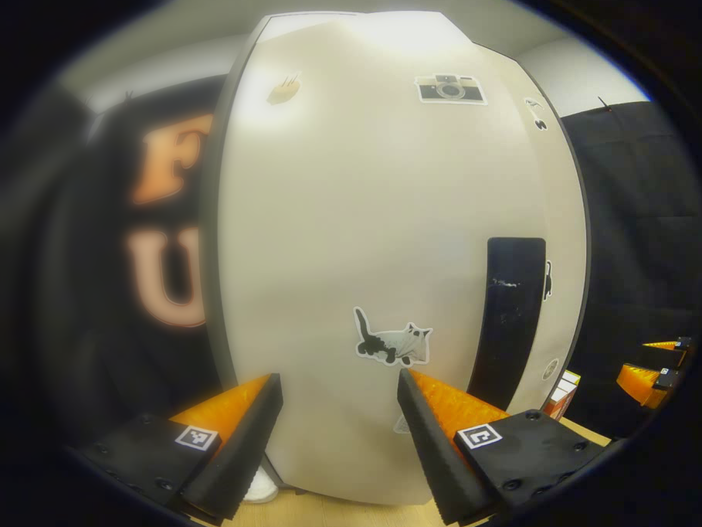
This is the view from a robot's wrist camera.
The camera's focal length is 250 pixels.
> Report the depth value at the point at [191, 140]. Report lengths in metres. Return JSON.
{"result_m": 0.537}
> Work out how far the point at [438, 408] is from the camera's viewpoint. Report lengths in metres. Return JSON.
{"result_m": 0.095}
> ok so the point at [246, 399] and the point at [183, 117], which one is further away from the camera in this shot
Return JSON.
{"result": "point at [183, 117]"}
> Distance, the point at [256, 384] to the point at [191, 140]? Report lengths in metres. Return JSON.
{"result_m": 0.774}
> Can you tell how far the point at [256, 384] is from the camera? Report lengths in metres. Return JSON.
{"result_m": 0.122}
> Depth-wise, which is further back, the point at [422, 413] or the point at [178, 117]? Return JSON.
{"result": "point at [178, 117]"}
